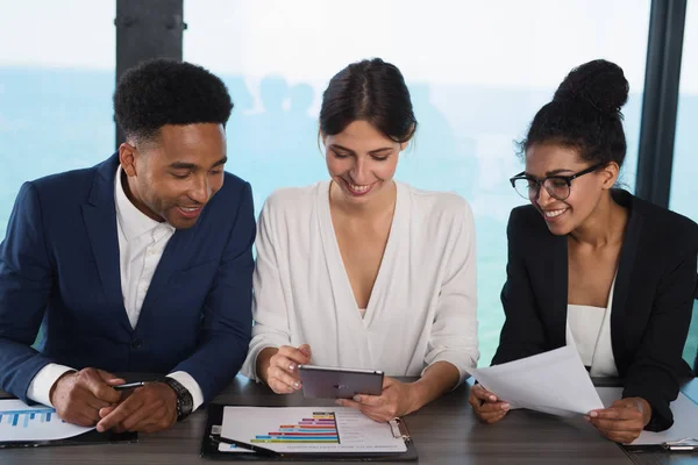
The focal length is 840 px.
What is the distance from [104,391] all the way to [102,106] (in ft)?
15.5

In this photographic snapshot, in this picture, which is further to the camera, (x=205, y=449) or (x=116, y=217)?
(x=116, y=217)

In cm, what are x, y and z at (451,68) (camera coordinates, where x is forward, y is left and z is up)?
(669, -82, 131)

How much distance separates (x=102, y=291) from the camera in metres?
2.48

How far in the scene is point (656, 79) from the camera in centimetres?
453

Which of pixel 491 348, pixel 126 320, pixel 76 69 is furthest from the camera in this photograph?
pixel 491 348

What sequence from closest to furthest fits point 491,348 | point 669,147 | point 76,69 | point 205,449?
point 205,449, point 669,147, point 76,69, point 491,348

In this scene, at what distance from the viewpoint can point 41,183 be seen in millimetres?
2512

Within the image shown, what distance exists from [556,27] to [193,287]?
4.67 m

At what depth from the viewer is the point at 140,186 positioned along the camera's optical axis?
2434mm

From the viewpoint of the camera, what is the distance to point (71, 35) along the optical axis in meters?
4.65

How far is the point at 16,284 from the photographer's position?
2.41m

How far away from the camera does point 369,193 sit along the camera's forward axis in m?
2.59

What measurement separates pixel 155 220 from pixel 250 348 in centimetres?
49

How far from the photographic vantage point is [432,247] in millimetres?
2770

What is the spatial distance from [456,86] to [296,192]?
473 cm

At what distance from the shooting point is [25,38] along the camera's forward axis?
498cm

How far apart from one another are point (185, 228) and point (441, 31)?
4.26 m

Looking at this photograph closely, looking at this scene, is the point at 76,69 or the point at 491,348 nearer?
the point at 76,69

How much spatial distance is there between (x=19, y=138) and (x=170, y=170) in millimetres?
4074

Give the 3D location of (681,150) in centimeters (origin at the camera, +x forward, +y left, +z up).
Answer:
(521, -207, 51)

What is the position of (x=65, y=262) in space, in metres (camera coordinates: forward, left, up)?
(2.47, 0.84, -0.09)

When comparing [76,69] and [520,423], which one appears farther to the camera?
[76,69]
